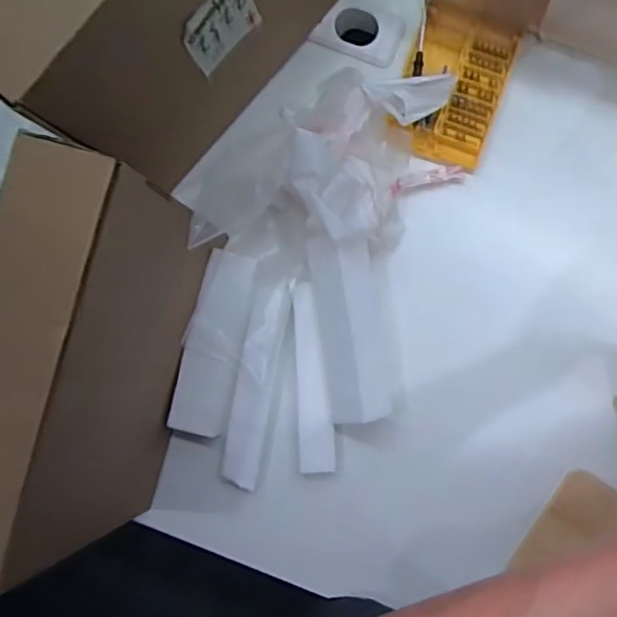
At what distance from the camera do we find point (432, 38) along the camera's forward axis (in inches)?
27.22

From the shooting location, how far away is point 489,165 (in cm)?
69.0

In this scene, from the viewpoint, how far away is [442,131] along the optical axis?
0.683 meters

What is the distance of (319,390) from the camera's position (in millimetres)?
691

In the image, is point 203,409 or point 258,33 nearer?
point 258,33

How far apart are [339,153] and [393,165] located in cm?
5.9

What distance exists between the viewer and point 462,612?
332 mm

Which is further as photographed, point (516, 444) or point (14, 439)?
point (516, 444)

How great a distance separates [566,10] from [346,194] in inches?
12.36

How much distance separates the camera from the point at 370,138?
0.711 metres

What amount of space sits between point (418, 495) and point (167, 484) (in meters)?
0.294

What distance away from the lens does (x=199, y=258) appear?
0.675 metres

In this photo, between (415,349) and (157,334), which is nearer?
(157,334)

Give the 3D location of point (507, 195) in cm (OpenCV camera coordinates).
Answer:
(22.3, -12.6, 68.9)

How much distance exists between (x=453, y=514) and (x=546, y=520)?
102mm

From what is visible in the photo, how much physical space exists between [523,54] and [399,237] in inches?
9.40

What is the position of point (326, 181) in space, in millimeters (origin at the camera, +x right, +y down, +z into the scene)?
(19, -121, 613)

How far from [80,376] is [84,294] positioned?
6.4 cm

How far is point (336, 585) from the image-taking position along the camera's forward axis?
676 mm

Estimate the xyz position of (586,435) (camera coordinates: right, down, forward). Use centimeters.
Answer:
(31.5, 14.3, 67.0)

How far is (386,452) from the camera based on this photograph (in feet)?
2.276
